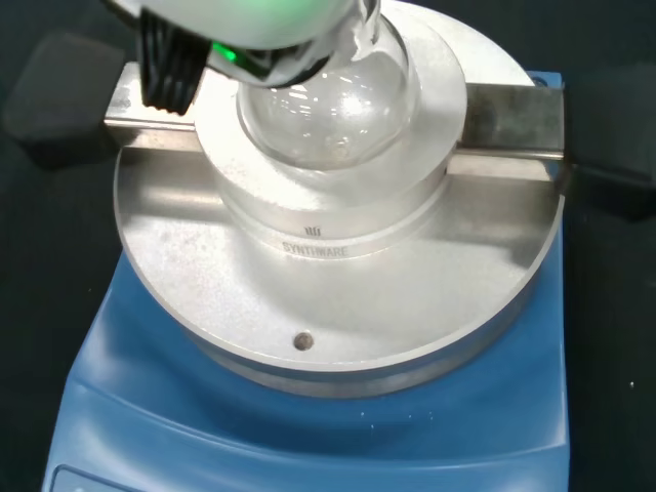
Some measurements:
What's the extra depth of pixel (607, 302) beyond pixel (528, 463), in mm? Format: JSON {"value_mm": 82}
distance from camera to pixel (533, 284), in mm? Format: JSON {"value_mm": 203}
Give me the range from the camera to pixel (620, 85). In mm, please. Format: JSON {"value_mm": 180}
distance from camera to pixel (122, 329), in mm? Format: JSON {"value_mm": 221}
Check whether the distance from the camera to pixel (60, 370) is below 200 millimeters. Format: JSON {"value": false}
From the viewpoint of this shot, is pixel (620, 18) under 700 millimeters away? Format: JSON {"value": true}
